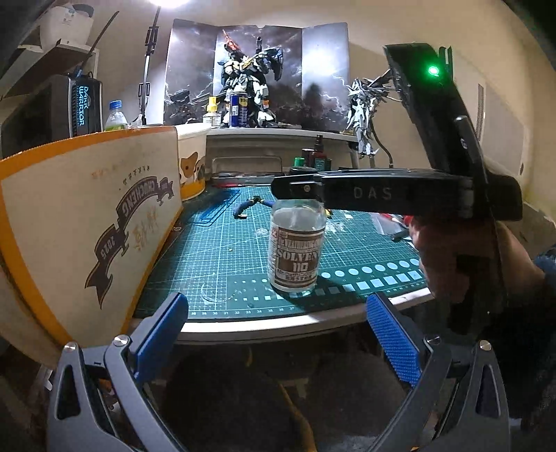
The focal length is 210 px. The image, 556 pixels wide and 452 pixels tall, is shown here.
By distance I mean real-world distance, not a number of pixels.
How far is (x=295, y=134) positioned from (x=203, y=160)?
0.790 feet

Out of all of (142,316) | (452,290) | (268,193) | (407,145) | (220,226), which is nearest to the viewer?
(452,290)

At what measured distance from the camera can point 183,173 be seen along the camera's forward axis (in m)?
0.37

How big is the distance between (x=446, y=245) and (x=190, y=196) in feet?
1.41

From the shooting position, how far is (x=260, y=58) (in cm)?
41.9

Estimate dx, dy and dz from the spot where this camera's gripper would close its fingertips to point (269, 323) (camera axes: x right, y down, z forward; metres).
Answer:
(-0.006, 0.041, 0.041)

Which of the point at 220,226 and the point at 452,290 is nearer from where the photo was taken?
the point at 452,290

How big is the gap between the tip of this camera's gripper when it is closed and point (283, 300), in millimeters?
69

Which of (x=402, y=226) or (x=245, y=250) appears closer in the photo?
(x=245, y=250)

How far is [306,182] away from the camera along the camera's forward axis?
148 millimetres

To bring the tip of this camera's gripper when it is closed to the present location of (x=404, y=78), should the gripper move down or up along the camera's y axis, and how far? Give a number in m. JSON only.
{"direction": "up", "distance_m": 0.119}

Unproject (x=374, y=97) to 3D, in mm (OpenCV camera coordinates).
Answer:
(249, -350, 431)

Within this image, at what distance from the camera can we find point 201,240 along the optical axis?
11.01 inches

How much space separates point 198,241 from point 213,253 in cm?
3.9

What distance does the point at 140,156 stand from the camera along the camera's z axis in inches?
7.00

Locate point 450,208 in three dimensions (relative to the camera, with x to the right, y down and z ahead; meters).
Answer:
(0.076, -0.011, 0.071)

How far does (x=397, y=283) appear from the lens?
215 millimetres

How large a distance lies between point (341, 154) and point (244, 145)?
1.002 feet

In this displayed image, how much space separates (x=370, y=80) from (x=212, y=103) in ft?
1.35

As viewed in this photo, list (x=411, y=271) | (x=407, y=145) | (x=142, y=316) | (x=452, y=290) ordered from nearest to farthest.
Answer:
(x=452, y=290), (x=142, y=316), (x=411, y=271), (x=407, y=145)

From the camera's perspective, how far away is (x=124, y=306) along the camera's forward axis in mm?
140

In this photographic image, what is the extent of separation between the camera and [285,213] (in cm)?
16.8

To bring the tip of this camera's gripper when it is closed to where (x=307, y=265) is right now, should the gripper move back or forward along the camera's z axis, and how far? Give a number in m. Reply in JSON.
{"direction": "forward", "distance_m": 0.051}

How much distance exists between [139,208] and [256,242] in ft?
0.50

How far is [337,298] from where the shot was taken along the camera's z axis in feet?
0.65

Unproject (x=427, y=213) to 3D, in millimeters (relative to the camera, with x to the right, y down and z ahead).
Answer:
(66, -9, 78)

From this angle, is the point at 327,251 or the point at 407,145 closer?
the point at 327,251
